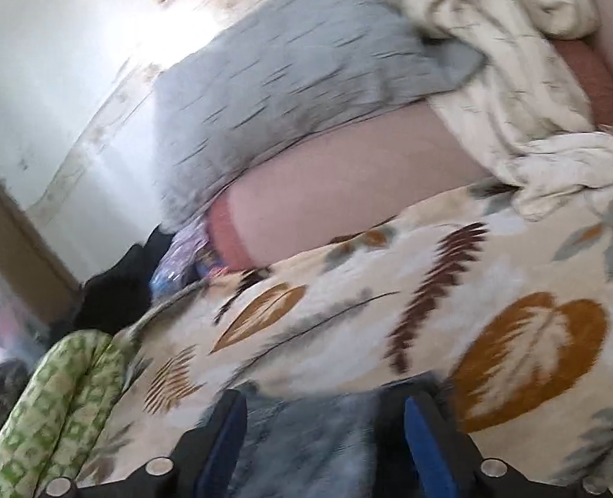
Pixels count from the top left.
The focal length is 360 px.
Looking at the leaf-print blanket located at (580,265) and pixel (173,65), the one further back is pixel (173,65).
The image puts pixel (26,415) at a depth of 41.9 centimeters.
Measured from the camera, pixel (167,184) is 67.8 centimeters away.
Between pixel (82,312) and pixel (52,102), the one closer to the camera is pixel (82,312).
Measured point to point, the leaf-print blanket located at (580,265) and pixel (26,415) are 78.9 centimeters apart.
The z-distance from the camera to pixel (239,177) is 66.5 centimeters.
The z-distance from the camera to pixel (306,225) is 61.1 centimeters.
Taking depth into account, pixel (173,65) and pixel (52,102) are 52.9 centimeters apart.
